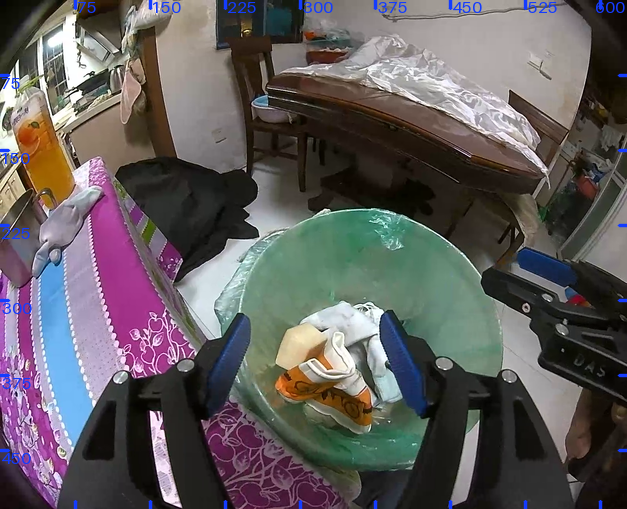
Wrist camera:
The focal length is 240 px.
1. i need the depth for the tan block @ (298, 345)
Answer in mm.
234
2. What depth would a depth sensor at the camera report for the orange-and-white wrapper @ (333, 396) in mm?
235
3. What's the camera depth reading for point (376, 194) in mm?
1127
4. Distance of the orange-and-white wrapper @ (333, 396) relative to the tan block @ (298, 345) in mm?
74
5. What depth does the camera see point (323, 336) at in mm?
247
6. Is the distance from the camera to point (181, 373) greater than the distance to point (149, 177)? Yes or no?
No
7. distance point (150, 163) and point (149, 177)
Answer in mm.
153
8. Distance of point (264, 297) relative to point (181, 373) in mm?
154
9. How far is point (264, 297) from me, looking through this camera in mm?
220
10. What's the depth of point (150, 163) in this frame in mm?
1108
